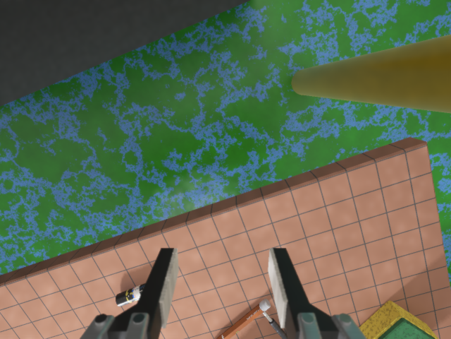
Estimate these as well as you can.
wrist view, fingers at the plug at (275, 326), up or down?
down
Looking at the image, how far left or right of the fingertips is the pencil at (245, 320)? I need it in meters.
0.025 to the right
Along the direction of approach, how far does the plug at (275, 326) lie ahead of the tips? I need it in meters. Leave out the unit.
0.106
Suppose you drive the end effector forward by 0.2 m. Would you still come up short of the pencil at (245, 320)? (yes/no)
no
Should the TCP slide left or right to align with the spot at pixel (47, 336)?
left
